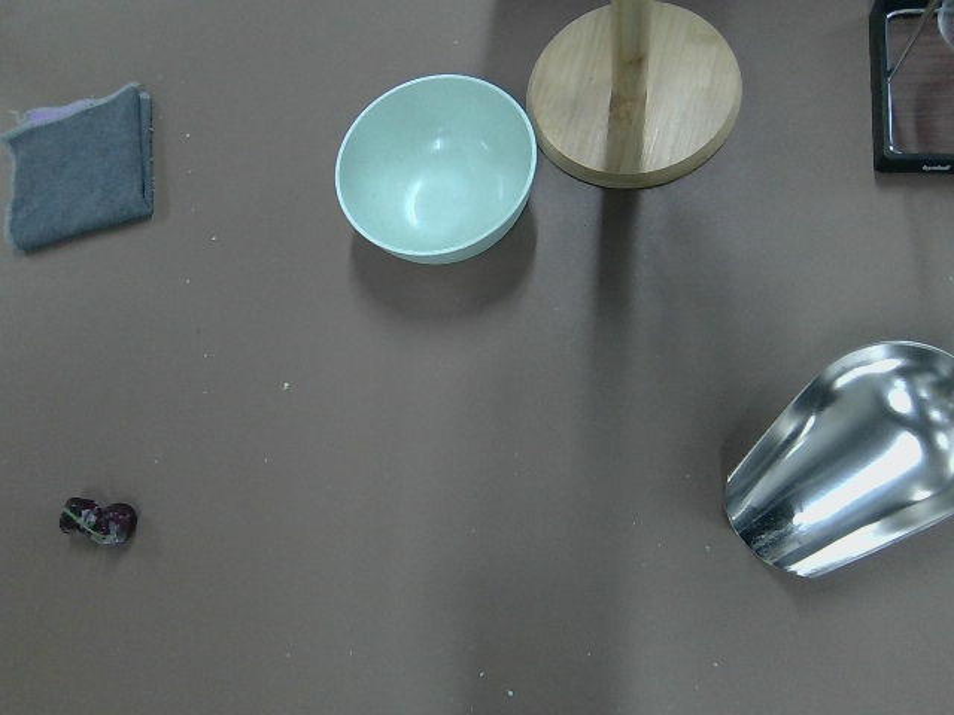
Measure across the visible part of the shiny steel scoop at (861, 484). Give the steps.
Physical size ≈ 9.6 cm
Edges: (814, 379), (889, 545)
Size in the image = √((889 − 814)² + (545 − 379)²) = 182 px
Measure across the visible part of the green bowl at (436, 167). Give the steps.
Physical size ≈ 12.9 cm
Edges: (342, 144), (527, 190)
Size in the image = √((527 − 342)² + (190 − 144)²) = 191 px
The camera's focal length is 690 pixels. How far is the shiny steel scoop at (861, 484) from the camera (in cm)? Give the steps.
Distance from the camera = focal length × physical size / size in the image = 690 × 9.6 / 182 = 36.4 cm
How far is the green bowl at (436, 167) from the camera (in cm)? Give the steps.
Distance from the camera = focal length × physical size / size in the image = 690 × 12.9 / 191 = 46.6 cm
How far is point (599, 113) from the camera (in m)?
0.490
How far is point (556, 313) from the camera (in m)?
0.466
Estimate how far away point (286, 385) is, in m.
0.486
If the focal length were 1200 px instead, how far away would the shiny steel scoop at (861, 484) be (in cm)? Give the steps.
Distance from the camera = focal length × physical size / size in the image = 1200 × 9.6 / 182 = 63.3 cm
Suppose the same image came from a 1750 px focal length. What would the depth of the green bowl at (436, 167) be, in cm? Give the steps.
Distance from the camera = focal length × physical size / size in the image = 1750 × 12.9 / 191 = 118.2 cm
